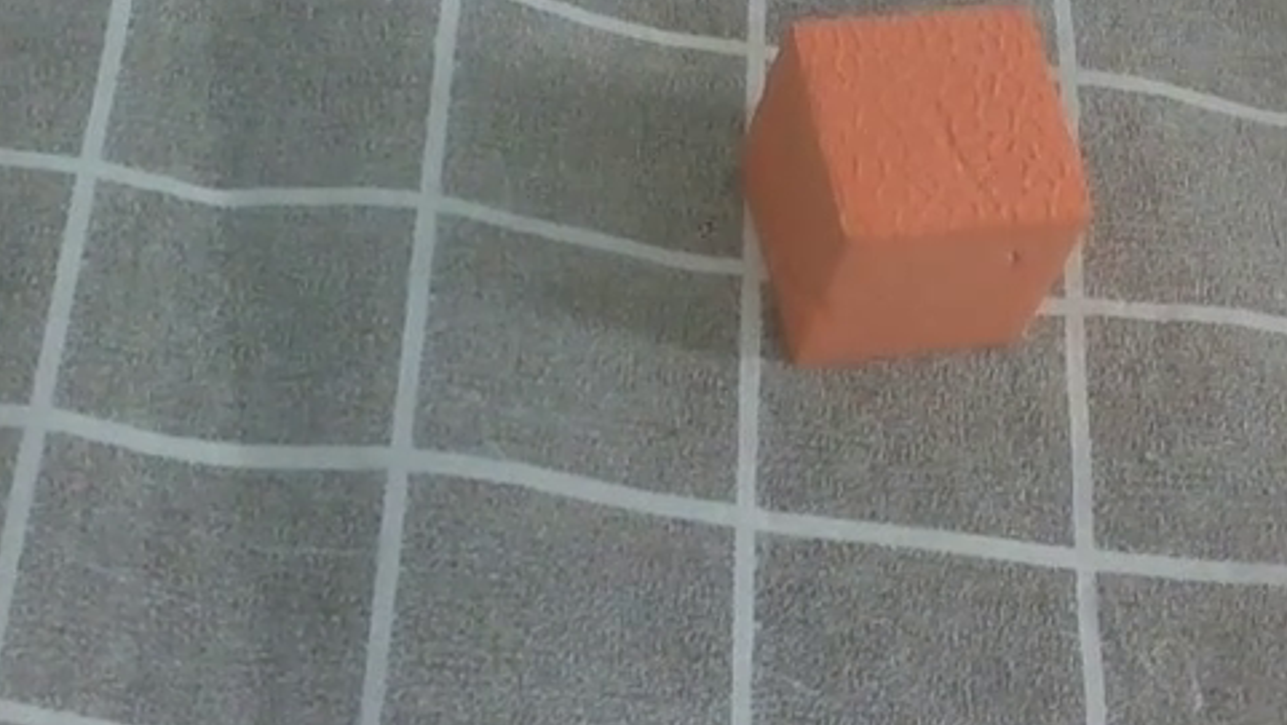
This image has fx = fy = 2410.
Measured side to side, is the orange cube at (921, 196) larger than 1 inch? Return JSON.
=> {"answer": true}
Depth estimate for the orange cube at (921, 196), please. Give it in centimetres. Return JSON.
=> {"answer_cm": 31.6}
